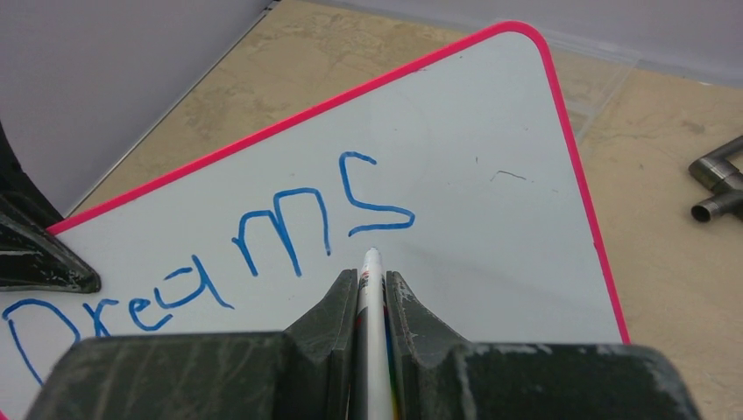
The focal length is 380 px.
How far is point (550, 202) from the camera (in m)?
0.242
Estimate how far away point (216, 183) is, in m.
0.226
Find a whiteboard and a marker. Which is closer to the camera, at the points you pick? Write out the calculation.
Whiteboard: at (424, 170), depth ≈ 23.2 cm
Marker: at (372, 397), depth ≈ 7.9 cm
Depths: 7.9 < 23.2
Answer: marker
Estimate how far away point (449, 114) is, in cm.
22.5
